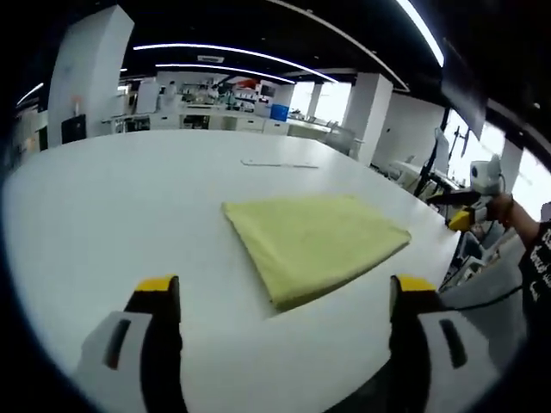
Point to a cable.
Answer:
[488, 303]

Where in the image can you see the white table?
[112,206]

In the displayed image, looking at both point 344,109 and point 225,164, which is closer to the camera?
point 225,164

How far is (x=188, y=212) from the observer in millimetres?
291

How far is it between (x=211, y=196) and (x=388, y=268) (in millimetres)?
369

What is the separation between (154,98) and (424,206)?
2.729 m

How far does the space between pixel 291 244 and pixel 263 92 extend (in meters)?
5.755

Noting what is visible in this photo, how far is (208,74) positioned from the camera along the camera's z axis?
5.135 m

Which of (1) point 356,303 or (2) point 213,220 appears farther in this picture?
(2) point 213,220

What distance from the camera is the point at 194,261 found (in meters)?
0.208

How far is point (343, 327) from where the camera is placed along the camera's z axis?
0.168 meters

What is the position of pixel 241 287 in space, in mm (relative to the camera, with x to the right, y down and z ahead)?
(-49, 101, 196)

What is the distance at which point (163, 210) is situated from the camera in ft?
0.908

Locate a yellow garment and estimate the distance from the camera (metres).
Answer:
(315, 241), 0.298 metres

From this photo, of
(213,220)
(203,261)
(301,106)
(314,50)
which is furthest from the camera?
(301,106)

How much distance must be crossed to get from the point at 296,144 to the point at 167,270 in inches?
38.80

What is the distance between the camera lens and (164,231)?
9.31 inches

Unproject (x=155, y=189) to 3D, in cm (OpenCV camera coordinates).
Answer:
(-27.7, -2.8, 32.4)

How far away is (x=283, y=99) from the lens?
6.511 meters

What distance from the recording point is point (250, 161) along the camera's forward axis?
58.3cm
